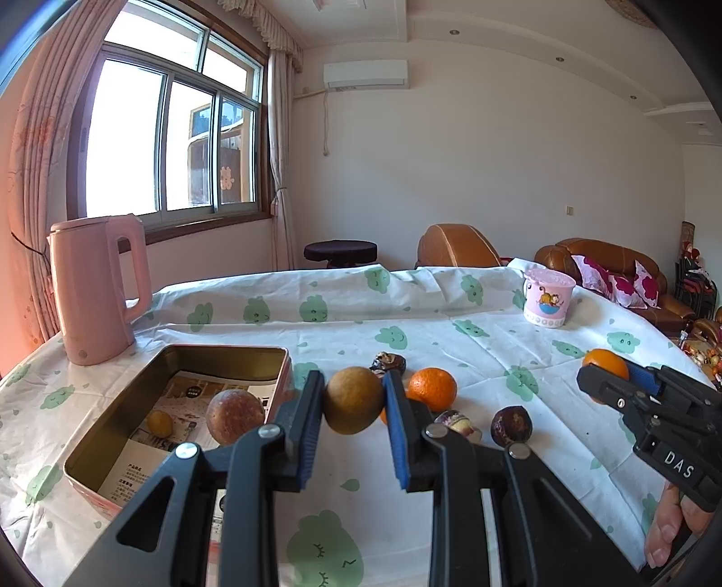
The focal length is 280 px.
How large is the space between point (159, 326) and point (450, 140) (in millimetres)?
2642

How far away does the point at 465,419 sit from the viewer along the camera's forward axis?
0.190 m

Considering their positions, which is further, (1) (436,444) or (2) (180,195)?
(2) (180,195)

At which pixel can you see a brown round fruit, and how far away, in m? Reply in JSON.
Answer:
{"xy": [354, 400], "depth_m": 0.102}

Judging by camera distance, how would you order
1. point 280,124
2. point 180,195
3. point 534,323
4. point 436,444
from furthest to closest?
point 280,124, point 180,195, point 534,323, point 436,444

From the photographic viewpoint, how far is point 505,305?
47.2 centimetres

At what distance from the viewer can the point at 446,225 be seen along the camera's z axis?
1.532 meters

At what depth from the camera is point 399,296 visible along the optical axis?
451 mm

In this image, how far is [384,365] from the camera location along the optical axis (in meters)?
0.287

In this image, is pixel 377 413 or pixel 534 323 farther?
pixel 534 323

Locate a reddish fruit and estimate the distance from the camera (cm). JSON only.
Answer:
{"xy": [235, 416], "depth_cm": 17.7}

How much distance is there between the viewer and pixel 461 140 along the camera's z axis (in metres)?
2.077

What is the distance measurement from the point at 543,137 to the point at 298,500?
319.1 centimetres

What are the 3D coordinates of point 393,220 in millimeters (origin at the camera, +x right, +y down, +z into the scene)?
(371, -826, 2456)

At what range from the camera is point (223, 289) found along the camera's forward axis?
1.406 ft

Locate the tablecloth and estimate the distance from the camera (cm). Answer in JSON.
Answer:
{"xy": [474, 334], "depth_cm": 37.9}

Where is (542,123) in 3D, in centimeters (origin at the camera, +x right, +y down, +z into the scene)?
(191.5, -187.7, 181.2)

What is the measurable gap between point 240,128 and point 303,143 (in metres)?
0.679

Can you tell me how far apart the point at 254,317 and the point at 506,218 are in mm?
2610

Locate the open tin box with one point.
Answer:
(113, 434)

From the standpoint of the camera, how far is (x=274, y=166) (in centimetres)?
206.1

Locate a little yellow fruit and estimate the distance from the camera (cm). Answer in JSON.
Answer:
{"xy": [160, 423], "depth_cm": 18.2}
